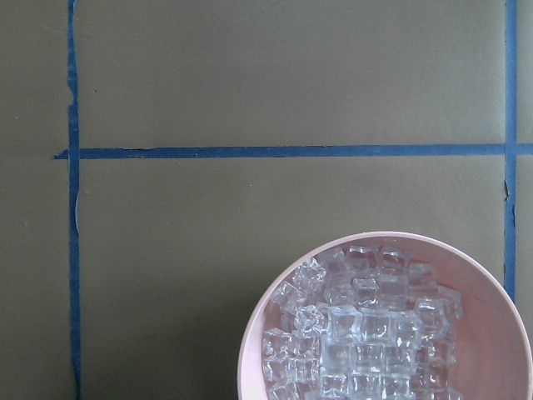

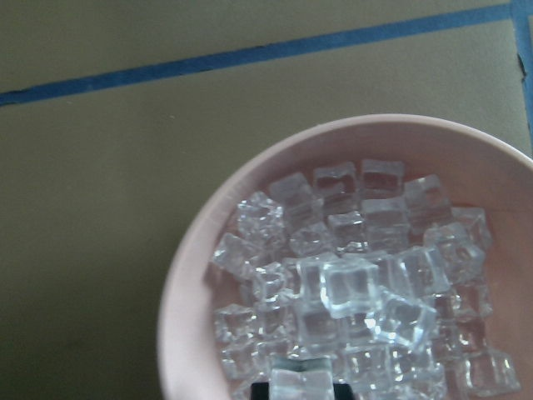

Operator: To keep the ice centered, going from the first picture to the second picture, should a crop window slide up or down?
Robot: Up
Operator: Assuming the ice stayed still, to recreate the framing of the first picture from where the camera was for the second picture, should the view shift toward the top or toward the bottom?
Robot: Toward the top
